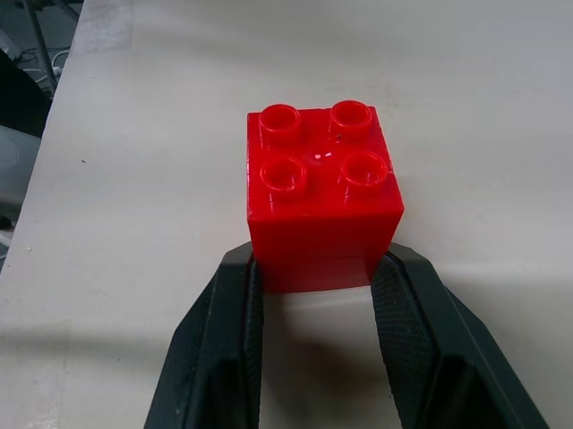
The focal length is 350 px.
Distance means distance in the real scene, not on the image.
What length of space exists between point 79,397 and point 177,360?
43 millimetres

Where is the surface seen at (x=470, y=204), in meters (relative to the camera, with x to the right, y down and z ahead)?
(0.056, -0.003, 0.105)

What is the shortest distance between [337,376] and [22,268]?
94 millimetres

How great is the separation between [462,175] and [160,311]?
0.098 meters

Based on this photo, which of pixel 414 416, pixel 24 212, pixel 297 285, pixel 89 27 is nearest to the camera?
pixel 414 416

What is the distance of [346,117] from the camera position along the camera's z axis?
3.19 inches

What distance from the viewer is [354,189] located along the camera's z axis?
0.069 metres

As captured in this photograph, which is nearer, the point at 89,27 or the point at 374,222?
the point at 374,222

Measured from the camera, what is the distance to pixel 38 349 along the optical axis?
9.0 cm

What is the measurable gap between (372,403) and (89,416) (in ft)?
0.215

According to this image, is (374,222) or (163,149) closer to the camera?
(374,222)

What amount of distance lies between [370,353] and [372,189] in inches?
1.70

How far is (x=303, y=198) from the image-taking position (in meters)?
0.071

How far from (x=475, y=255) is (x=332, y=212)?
5.3 cm

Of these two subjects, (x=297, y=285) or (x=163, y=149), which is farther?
(x=163, y=149)

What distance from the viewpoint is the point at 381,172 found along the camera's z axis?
0.070 metres

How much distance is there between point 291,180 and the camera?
7.4 cm

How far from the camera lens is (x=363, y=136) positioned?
0.079 m

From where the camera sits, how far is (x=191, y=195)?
0.113m

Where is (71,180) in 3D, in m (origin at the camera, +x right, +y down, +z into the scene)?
(-0.072, -0.011, 0.120)

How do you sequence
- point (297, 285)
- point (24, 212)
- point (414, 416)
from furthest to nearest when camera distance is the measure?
point (24, 212), point (297, 285), point (414, 416)

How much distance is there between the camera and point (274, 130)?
7.7 cm

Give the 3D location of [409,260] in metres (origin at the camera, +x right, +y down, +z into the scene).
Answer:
(0.028, 0.010, 0.078)
